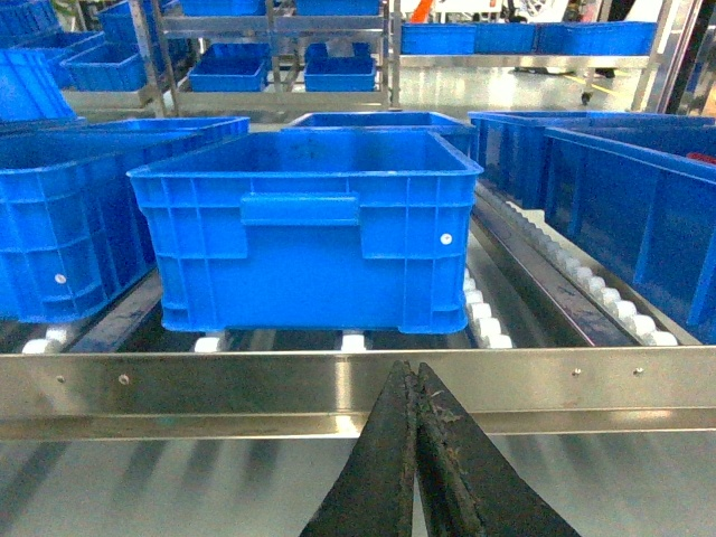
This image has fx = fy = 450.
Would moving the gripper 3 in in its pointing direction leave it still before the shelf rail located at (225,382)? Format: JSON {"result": true}
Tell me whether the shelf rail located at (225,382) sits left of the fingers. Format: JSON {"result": true}
